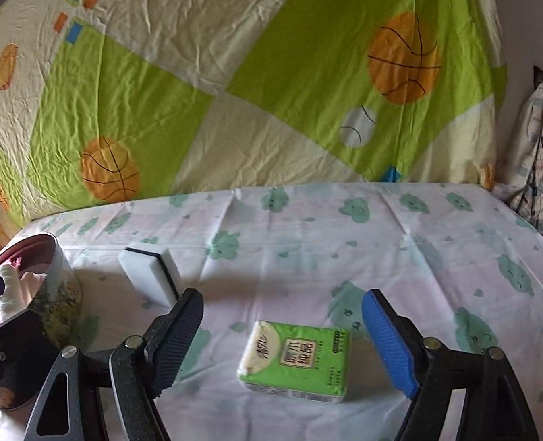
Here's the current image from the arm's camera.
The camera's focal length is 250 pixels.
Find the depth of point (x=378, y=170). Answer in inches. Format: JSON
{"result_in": 15.4}
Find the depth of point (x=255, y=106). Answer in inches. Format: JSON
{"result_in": 13.7}
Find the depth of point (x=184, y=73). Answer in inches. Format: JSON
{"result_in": 11.9}
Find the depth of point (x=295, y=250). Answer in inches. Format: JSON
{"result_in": 10.6}
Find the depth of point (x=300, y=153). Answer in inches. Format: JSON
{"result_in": 15.4}
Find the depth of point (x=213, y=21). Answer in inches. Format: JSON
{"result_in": 10.1}
